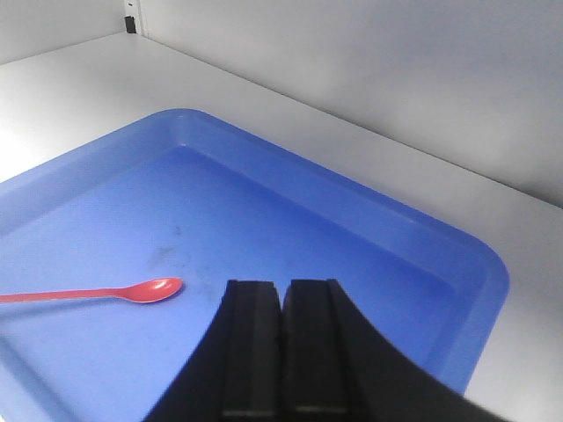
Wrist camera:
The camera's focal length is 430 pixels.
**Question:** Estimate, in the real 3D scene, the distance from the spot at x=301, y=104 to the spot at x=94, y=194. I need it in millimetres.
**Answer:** ~257 mm.

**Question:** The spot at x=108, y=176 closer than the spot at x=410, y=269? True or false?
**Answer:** False.

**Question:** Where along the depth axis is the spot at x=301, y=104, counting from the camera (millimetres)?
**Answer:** ~509 mm.

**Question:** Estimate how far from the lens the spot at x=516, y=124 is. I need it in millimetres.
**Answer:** ~383 mm.

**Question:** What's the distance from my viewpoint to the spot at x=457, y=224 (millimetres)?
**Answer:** ~360 mm.

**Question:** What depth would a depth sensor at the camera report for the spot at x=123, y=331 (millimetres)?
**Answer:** ~261 mm.

